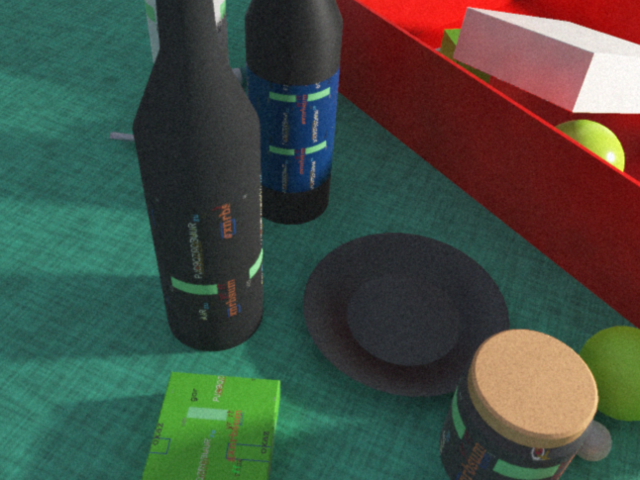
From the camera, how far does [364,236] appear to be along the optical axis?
60.4cm

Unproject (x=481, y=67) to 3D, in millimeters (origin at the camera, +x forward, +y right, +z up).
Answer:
(674, 170, 181)

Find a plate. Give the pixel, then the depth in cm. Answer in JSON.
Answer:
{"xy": [401, 312], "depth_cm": 53.7}

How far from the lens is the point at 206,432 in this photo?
430mm

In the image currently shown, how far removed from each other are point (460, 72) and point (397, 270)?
19.3 cm

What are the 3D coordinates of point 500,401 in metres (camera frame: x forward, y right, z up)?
(0.373, 0.104, -0.093)

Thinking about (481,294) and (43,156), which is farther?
(43,156)

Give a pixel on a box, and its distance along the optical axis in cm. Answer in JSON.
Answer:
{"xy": [571, 63], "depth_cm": 58.5}

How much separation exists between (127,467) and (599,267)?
0.404m

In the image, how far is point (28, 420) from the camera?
1.514 ft

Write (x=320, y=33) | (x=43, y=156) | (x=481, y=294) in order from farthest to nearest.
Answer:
(x=43, y=156)
(x=481, y=294)
(x=320, y=33)

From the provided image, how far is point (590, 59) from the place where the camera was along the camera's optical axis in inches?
22.33

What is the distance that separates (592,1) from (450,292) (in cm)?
56.5

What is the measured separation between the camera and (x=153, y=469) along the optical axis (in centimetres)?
41.2

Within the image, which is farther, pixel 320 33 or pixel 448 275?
pixel 448 275

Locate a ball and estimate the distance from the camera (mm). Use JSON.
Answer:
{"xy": [595, 443], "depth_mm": 439}

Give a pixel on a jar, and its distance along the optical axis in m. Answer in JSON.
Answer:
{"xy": [516, 420], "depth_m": 0.365}

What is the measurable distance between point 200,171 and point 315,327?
17.8cm

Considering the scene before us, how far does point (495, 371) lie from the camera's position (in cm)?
38.7

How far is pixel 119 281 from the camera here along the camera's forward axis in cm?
55.2

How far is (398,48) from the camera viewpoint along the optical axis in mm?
650
